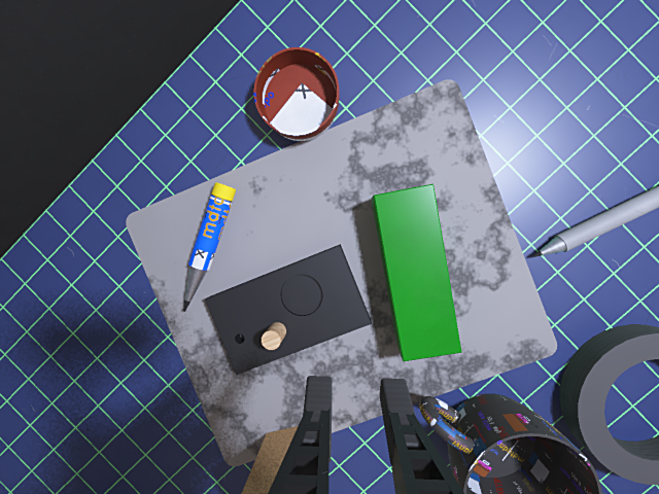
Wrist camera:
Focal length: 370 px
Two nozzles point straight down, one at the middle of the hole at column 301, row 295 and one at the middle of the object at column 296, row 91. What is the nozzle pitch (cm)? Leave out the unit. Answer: 15
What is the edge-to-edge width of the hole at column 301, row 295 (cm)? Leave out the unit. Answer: 3
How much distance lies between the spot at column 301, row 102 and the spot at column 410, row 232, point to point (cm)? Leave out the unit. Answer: 13
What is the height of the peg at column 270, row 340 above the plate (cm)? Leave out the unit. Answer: 2
